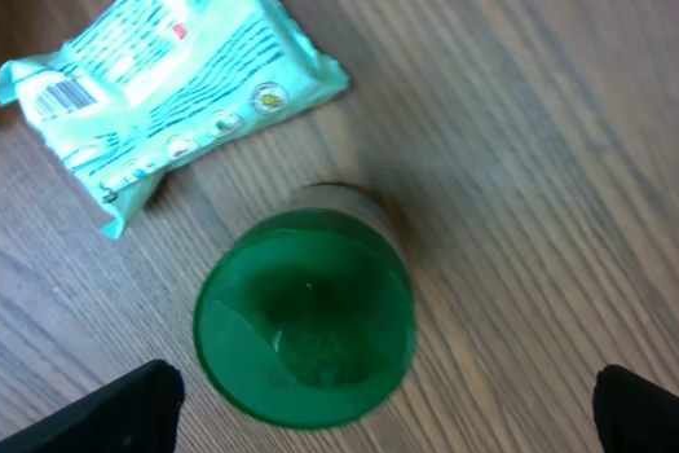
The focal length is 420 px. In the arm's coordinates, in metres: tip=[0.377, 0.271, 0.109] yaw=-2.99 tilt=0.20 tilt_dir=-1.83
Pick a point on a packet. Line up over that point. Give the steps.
Packet: at (185, 71)
Going straight down, the gripper lands at: (387, 325)
Offset right in the image ≈ -0.075 m
Offset up in the image ≈ 0.077 m
Image right, in the arm's axes = (cos(yaw), sin(yaw)) = (cos(-2.99), sin(-2.99)) = (-0.989, -0.151)
Image up, in the arm's axes = (-sin(yaw), cos(yaw)) = (0.151, -0.989)
Move = offset right × image right + offset up × image up = -0.075 × (-0.989, -0.151) + 0.077 × (0.151, -0.989) = (0.086, -0.065) m
Target = tip + move = (0.377, 0.271) + (0.086, -0.065) = (0.463, 0.206) m
Distance to move = √(0.086² + (-0.065)²) = 0.108 m
Already lined up (within 0.02 m)? 0.108 ≥ 0.02, so no
